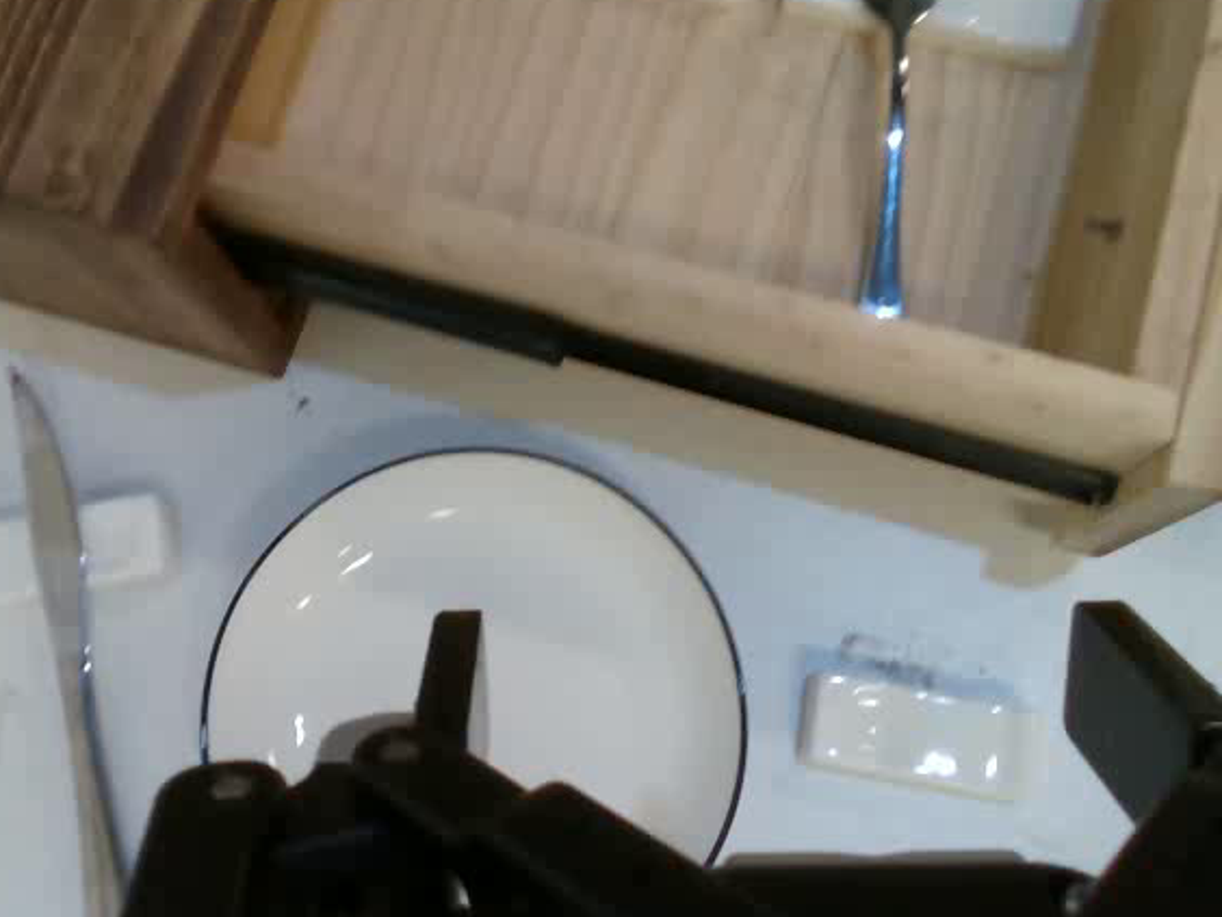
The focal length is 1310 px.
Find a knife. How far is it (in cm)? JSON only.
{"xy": [63, 636], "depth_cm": 48.4}
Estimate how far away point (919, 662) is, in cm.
45.3
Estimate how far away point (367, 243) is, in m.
0.409
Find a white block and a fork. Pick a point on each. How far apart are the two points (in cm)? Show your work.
White block: pixel (915, 722), depth ≈ 44.0 cm
Fork: pixel (893, 159), depth ≈ 47.4 cm
Offset in the image plane ≈ 19.5 cm
Depth offset = 47.4 - 44.0 = 3.4 cm
Straight-line distance = sqrt(offset in the image plane^2 + depth offset^2) = sqrt(19.5^2 + 3.4^2) = 19.8 cm
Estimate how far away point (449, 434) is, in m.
0.493
